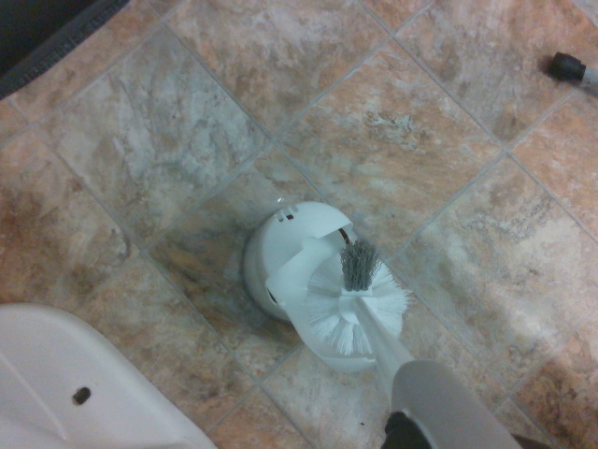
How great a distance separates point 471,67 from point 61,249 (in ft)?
1.756

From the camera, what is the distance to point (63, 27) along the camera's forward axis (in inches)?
27.52

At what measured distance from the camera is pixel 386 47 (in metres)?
0.706

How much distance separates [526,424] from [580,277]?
17.8 centimetres

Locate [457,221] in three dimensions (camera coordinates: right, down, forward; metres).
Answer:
(0.185, 0.003, 0.670)

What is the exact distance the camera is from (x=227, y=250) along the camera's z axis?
66.0 cm

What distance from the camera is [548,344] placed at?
2.126 ft

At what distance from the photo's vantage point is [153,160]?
67.6cm

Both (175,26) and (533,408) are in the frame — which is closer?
(533,408)

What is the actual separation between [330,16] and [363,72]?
83mm

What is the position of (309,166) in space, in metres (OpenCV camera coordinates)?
(0.011, -0.062, 0.677)

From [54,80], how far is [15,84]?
4.6 centimetres

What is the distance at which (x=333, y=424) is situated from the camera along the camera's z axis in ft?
2.068

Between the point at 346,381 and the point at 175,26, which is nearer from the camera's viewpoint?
the point at 346,381

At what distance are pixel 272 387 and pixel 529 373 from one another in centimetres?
28.9

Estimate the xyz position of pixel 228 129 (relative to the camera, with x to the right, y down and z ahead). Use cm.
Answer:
(-8.7, -10.7, 68.4)

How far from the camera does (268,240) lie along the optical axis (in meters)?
0.489

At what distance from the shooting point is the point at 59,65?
0.692 meters

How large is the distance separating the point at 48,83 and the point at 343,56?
1.175ft

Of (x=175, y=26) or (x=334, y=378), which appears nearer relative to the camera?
(x=334, y=378)

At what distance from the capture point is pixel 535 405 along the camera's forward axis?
638 millimetres
